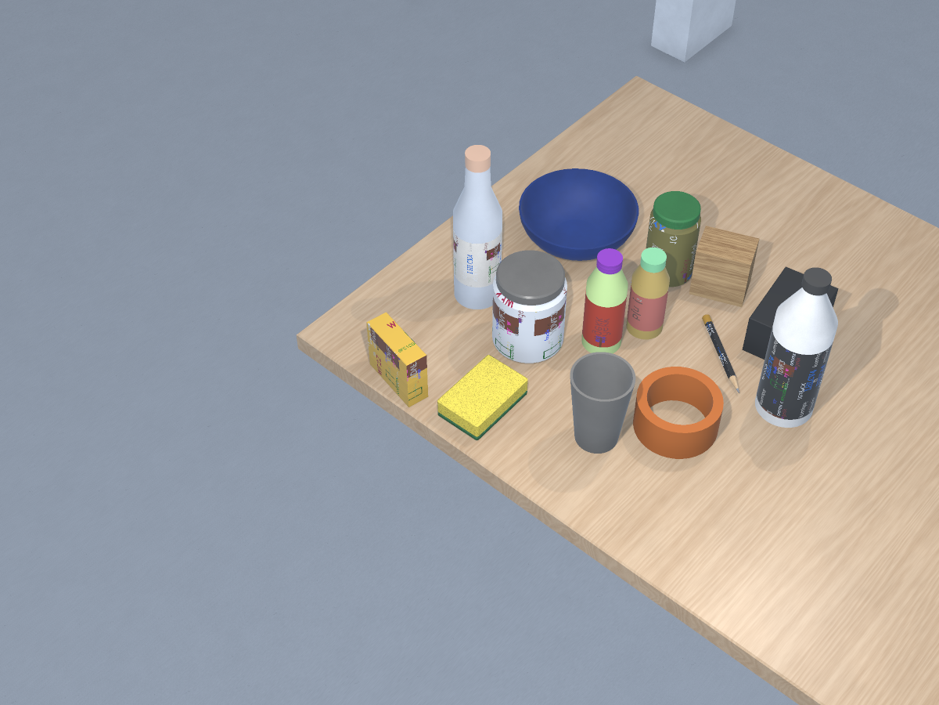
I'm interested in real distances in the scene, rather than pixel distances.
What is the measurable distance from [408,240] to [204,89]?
732 millimetres

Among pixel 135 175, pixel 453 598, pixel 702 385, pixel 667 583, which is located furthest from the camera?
pixel 135 175

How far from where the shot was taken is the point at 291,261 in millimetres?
2902

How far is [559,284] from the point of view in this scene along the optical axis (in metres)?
1.601

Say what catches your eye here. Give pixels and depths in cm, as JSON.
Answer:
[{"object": "jar", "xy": [529, 306], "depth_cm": 159.9}]

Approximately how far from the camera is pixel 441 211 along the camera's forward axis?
300.4 cm

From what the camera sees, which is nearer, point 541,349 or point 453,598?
point 541,349

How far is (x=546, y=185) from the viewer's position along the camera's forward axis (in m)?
1.834

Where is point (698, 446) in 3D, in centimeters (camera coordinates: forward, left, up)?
(156.5, -26.2, -10.7)

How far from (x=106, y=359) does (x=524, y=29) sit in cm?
140.5

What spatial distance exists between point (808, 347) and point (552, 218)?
461 millimetres

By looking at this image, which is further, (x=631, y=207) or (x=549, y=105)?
(x=549, y=105)

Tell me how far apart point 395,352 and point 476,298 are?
179 mm

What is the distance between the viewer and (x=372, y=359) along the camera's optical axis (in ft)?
5.434

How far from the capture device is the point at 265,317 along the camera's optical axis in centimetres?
279.3

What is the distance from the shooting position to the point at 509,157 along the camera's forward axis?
3.125 metres

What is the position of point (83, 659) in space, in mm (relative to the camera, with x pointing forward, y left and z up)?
(2275, 643, -510)

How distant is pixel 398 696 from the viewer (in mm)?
2228
